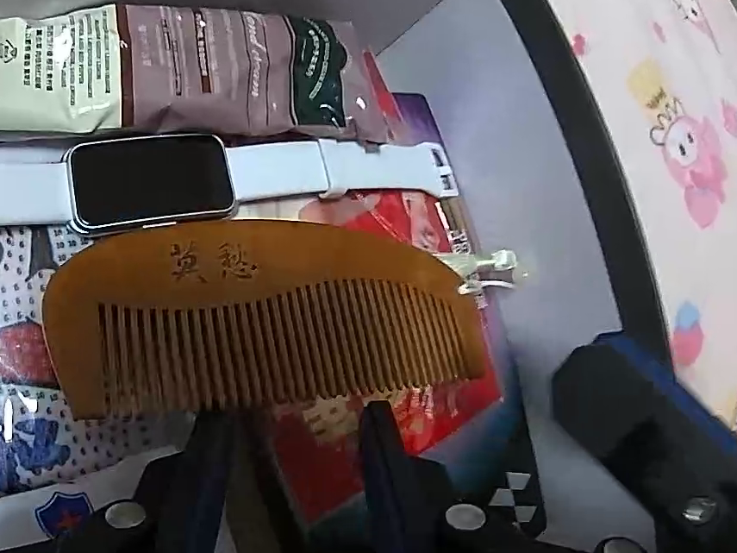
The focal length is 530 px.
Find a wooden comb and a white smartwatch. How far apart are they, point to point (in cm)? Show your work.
Wooden comb: pixel (269, 315), depth ~ 13.5 cm
White smartwatch: pixel (53, 194), depth ~ 11.9 cm
Offset in the image plane ~ 6.0 cm
Depth offset = 13.5 - 11.9 = 1.6 cm
Total distance = sqrt(offset in the image plane**2 + depth offset**2) = sqrt(6.0**2 + 1.6**2) = 6.2 cm
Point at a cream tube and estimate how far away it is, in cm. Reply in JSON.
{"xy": [140, 78], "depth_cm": 12.2}
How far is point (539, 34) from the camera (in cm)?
14.5
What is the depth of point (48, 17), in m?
0.12
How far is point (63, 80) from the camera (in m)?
0.12
